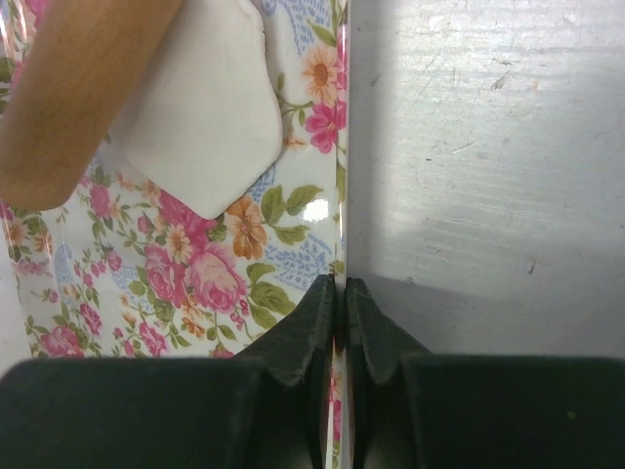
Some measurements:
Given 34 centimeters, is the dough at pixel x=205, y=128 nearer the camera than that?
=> yes
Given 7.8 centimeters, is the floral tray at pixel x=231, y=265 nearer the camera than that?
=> no
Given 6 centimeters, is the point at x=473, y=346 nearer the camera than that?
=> no
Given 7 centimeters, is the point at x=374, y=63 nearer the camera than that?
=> no
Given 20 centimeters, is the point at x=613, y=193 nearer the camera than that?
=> yes
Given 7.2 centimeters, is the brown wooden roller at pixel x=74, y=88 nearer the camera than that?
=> no
